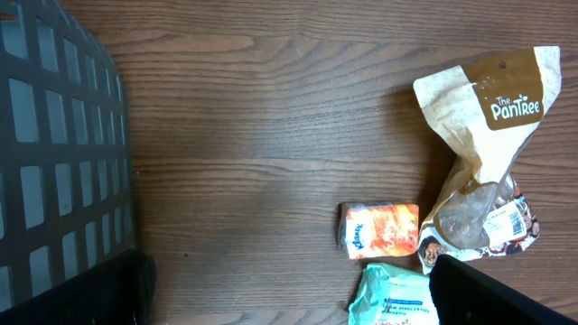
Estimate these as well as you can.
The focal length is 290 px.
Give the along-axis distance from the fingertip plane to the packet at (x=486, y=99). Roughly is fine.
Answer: 175 millimetres
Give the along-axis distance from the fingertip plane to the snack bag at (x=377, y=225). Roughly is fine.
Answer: 163 millimetres
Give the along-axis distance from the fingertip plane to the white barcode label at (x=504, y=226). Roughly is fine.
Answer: 173 millimetres
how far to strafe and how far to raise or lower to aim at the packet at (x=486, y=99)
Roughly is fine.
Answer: 167 millimetres to the right; 12 millimetres up
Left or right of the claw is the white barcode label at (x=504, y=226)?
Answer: right
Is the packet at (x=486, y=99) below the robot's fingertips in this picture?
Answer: no
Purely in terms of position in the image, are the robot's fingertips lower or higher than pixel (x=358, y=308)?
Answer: higher
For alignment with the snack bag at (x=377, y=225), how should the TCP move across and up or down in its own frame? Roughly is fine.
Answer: 87 millimetres to the right; 110 millimetres down
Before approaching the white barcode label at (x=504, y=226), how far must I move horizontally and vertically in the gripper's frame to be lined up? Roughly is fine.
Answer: 224 millimetres to the right; 120 millimetres down
